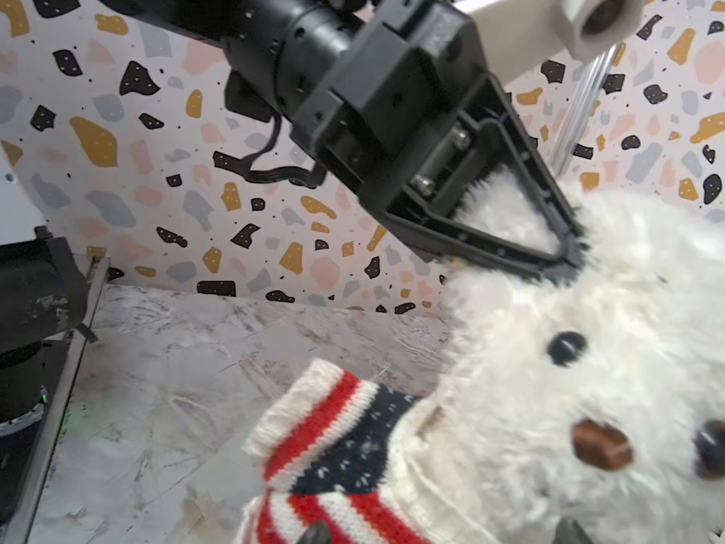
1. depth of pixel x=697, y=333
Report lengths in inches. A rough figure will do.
4 in
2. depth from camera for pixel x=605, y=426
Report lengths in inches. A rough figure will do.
4 in
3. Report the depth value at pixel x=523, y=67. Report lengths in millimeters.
181 mm
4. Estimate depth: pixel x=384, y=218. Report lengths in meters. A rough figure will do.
0.16 m
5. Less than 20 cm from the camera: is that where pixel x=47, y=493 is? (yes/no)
no
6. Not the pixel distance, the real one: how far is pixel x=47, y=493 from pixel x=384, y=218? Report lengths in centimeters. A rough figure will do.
36 cm
